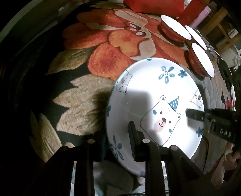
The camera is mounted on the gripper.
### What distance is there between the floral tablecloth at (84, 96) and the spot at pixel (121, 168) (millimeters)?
132 millimeters

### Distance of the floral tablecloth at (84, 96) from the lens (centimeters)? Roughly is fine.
14 centimeters

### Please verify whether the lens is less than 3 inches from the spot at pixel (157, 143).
no

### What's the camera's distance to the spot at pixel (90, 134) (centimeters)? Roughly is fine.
13 centimeters

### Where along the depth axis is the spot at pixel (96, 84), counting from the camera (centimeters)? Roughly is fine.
14 centimeters

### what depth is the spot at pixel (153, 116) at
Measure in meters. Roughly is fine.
0.14 meters

